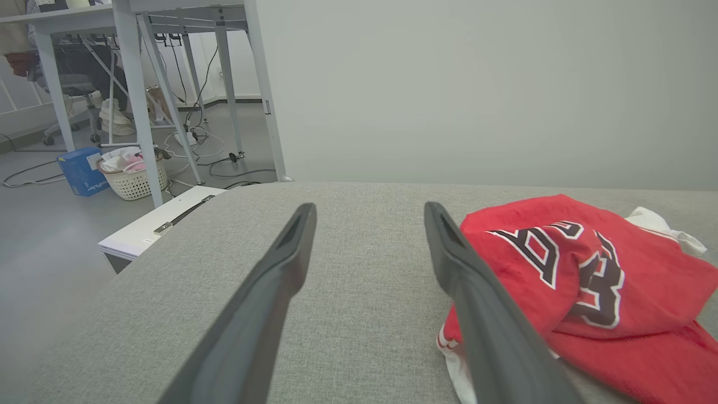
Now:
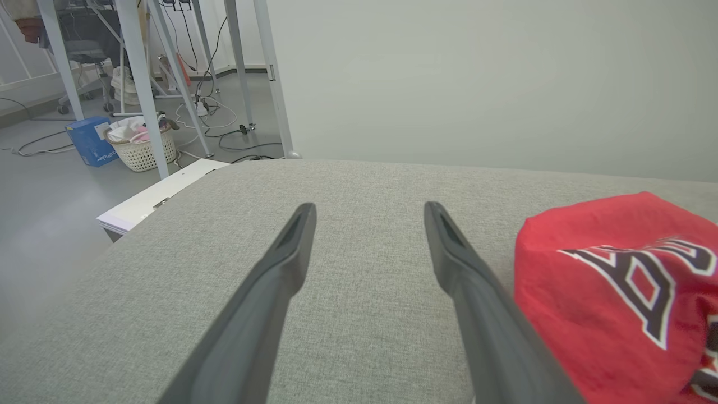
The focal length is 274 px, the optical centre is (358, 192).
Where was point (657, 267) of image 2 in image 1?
[544, 237]
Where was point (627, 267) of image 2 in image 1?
[525, 237]
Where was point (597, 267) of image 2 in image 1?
[507, 239]
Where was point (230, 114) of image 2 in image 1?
[219, 143]
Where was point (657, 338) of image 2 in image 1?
[550, 282]
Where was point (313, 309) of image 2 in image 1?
[319, 293]
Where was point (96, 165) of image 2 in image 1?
[86, 195]
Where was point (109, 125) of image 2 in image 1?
[100, 156]
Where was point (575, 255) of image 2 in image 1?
[494, 232]
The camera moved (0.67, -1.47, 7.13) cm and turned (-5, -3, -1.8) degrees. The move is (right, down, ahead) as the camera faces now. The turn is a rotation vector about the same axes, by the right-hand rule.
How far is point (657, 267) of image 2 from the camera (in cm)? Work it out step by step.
Same point in image 1: (544, 237)
Lens distortion: too large to triangulate
Estimated depth ≈ 11.7 cm
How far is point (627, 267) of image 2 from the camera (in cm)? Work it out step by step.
Same point in image 1: (525, 237)
Lens distortion: too large to triangulate
Estimated depth ≈ 12.0 cm
